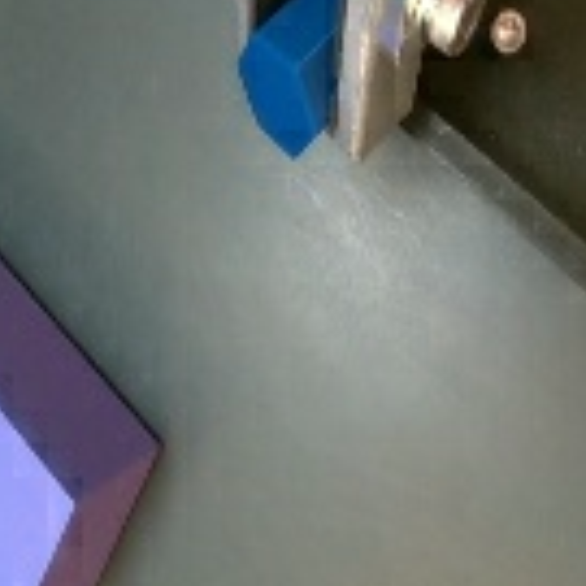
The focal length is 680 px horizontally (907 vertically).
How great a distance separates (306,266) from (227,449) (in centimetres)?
5.6

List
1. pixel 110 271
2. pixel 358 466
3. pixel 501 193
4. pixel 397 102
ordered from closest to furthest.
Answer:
1. pixel 397 102
2. pixel 501 193
3. pixel 358 466
4. pixel 110 271

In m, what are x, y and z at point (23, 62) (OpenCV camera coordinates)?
(-0.106, -0.068, 0.258)

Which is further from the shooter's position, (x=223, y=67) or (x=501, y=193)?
(x=223, y=67)

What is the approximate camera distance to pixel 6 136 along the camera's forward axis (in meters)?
0.263

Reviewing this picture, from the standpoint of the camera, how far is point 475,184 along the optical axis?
16.1 centimetres

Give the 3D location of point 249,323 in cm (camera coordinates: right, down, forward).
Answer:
(-1.5, 0.7, 23.5)

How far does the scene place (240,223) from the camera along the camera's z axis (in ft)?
0.766

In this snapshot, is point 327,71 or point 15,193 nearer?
point 327,71

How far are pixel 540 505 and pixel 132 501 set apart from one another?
0.136 metres

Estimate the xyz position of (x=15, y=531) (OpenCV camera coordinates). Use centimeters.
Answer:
(-8.3, 5.3, 20.7)

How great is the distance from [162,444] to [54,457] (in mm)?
50

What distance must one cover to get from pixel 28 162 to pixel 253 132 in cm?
9.5

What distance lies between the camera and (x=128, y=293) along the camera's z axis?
0.820 feet

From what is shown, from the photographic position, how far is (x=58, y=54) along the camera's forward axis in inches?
9.95

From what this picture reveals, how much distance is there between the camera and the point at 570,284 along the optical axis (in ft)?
0.660

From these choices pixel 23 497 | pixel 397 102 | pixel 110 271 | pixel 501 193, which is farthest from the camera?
pixel 110 271

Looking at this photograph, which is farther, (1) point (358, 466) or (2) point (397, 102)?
(1) point (358, 466)

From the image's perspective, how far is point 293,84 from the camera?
14.4 centimetres

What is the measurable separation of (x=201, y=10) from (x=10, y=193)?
97 millimetres

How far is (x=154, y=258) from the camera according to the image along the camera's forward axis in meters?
0.245

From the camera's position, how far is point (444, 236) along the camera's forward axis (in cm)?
21.2

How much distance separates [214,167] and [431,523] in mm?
113
